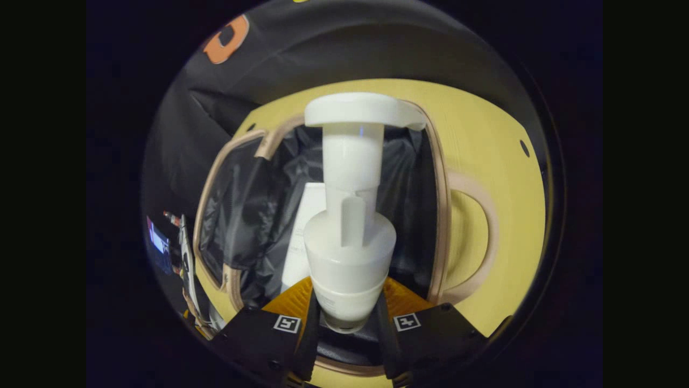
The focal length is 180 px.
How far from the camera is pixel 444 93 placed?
269mm

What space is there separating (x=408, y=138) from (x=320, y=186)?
0.134m

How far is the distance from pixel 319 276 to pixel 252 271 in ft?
0.570

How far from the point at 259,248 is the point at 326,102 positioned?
225mm

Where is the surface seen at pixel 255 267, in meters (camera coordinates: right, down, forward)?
(-0.128, 0.112, 0.196)

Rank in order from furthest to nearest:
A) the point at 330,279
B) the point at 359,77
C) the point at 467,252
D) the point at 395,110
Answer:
1. the point at 359,77
2. the point at 467,252
3. the point at 330,279
4. the point at 395,110

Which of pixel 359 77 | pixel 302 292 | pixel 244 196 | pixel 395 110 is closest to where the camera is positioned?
pixel 395 110

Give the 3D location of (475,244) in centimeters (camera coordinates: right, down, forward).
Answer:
(15.8, 6.7, 15.8)

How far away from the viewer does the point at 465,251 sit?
0.520ft

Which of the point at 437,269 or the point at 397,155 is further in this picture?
the point at 397,155

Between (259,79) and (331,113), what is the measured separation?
667mm

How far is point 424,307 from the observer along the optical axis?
7.4cm

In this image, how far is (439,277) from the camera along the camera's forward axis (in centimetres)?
9.1

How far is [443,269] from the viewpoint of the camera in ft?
0.304

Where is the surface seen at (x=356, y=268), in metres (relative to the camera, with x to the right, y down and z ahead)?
(0.004, 0.036, 0.071)

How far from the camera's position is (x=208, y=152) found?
480 mm

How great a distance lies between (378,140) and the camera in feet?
0.206

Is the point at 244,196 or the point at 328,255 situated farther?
the point at 244,196

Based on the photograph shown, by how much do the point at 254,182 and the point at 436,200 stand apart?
0.706 feet

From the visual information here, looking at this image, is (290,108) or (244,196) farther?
(290,108)

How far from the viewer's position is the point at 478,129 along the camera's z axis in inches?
8.37

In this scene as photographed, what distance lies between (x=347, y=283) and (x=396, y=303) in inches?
1.72

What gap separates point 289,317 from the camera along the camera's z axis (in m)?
0.069
